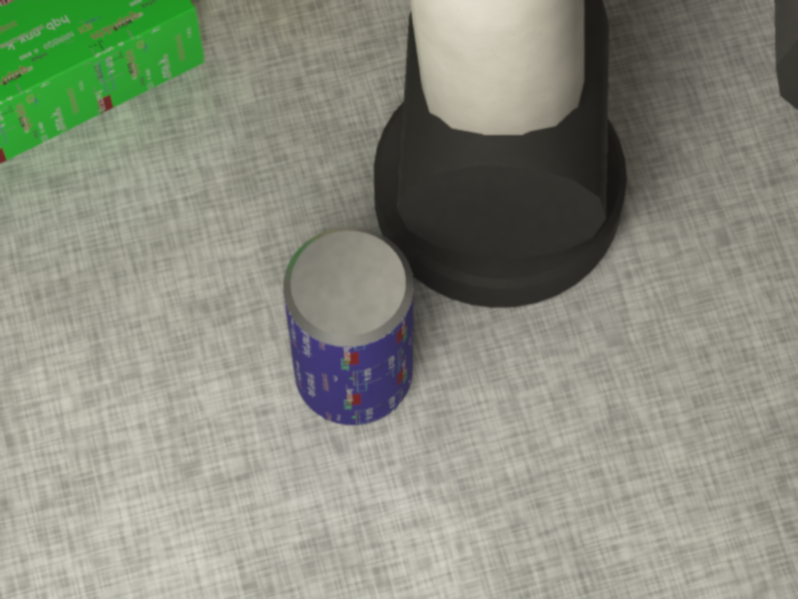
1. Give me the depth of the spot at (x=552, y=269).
114.5 centimeters
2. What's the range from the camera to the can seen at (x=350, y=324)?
103.7 centimeters
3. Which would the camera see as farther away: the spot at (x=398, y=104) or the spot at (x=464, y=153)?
The spot at (x=398, y=104)
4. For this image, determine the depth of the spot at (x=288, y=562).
111.4 centimeters
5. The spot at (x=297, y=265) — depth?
105.1 centimeters
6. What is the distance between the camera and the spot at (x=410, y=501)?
112.8 centimeters
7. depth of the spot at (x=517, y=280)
114.3 centimeters
